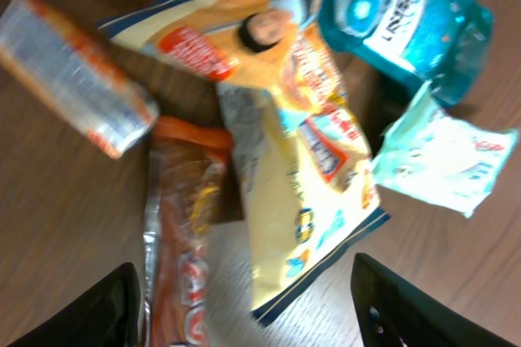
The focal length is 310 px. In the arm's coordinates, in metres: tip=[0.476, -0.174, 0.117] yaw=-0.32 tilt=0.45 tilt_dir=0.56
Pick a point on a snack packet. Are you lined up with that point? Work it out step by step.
Snack packet: pixel (191, 150)
Going straight down, the gripper lands at: (187, 211)
Offset right in the picture ~ 0.004 m
Offset up in the picture ~ 0.039 m
Picture right, in the arm's axes = (cos(yaw), sin(yaw)) = (cos(-0.32), sin(-0.32)) = (0.949, -0.315)
Picture up, in the arm's axes = (-sin(yaw), cos(yaw)) = (0.315, 0.949)
Move = offset right * picture right + offset up * picture up = 0.004 * (0.949, -0.315) + 0.039 * (0.315, 0.949) = (0.016, 0.036) m
Goal = tip + move = (0.476, -0.174) + (0.016, 0.036) = (0.492, -0.138) m
Length of the move = sqrt(0.016**2 + 0.036**2) = 0.039 m
Lined up (within 0.02 m)? 0.039 >= 0.02, so no
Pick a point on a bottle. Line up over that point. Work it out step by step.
Bottle: pixel (420, 39)
Going straight down, the gripper lands at: (187, 211)
Offset right in the picture ~ 0.151 m
Offset up in the picture ~ 0.113 m
Picture right, in the arm's axes = (cos(yaw), sin(yaw)) = (cos(-0.32), sin(-0.32)) = (0.949, -0.315)
Picture up, in the arm's axes = (-sin(yaw), cos(yaw)) = (0.315, 0.949)
Move = offset right * picture right + offset up * picture up = 0.151 * (0.949, -0.315) + 0.113 * (0.315, 0.949) = (0.179, 0.060) m
Goal = tip + move = (0.476, -0.174) + (0.179, 0.060) = (0.655, -0.114) m
Length of the move = sqrt(0.179**2 + 0.060**2) = 0.189 m
Lined up already (within 0.02 m)? 0.189 >= 0.02, so no
